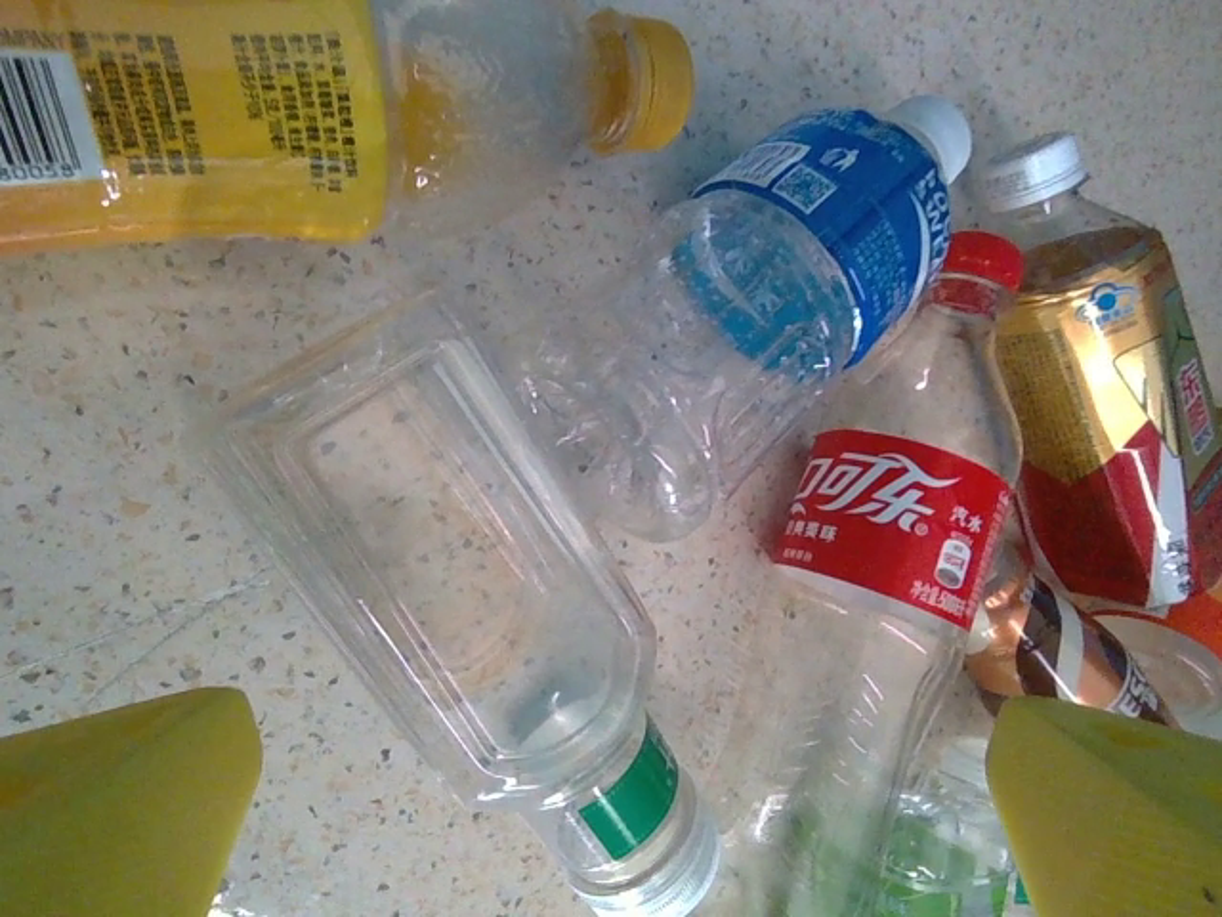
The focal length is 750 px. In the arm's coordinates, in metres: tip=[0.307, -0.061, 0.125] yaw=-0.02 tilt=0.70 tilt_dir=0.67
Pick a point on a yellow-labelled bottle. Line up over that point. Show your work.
Yellow-labelled bottle: pixel (163, 119)
Spot straight below the gripper: (456, 625)
Gap right in the image ≈ -0.047 m
Gap up in the image ≈ 0.085 m
Image right, in the arm's axes = (cos(yaw), sin(yaw)) = (cos(-0.02), sin(-0.02)) = (1.000, -0.020)
Image up, in the arm's axes = (-sin(yaw), cos(yaw)) = (0.020, 1.000)
Move = gap right × image right + gap up × image up = -0.047 × (1.000, -0.020) + 0.085 × (0.020, 1.000) = (-0.045, 0.086) m
Goal = tip + move = (0.307, -0.061) + (-0.045, 0.086) = (0.262, 0.025) m
Distance to move = √((-0.045)² + 0.086²) = 0.097 m
Already lined up (within 0.02 m)? 0.097 ≥ 0.02, so no
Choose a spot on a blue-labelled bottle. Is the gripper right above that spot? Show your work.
Blue-labelled bottle: pixel (766, 285)
Spot straight below the gripper: (456, 625)
Gap right in the image ≈ 0.074 m
Gap up in the image ≈ 0.070 m
Image right, in the arm's axes = (cos(yaw), sin(yaw)) = (cos(-0.02), sin(-0.02)) = (1.000, -0.020)
Image up, in the arm's axes = (-sin(yaw), cos(yaw)) = (0.020, 1.000)
Move = gap right × image right + gap up × image up = 0.074 × (1.000, -0.020) + 0.070 × (0.020, 1.000) = (0.075, 0.069) m
Goal = tip + move = (0.307, -0.061) + (0.075, 0.069) = (0.382, 0.008) m
Distance to move = √(0.075² + 0.069²) = 0.102 m
Lined up (within 0.02 m)? 0.102 ≥ 0.02, so no
